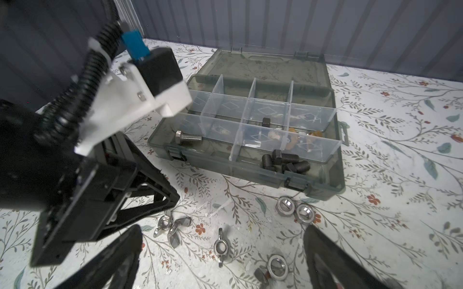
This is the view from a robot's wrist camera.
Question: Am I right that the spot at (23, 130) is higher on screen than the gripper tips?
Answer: Yes.

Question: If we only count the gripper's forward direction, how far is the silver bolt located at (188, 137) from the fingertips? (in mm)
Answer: 221 mm.

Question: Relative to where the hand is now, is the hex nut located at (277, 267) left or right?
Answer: Right.

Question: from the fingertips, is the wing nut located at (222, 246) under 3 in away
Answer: No.

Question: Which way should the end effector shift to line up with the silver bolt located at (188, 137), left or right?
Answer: Left.

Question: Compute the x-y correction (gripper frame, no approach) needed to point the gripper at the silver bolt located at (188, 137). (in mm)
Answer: Left by 62 mm and down by 48 mm.

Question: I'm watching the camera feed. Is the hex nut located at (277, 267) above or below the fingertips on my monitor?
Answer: Below.

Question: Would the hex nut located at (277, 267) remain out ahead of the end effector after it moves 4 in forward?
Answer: No.

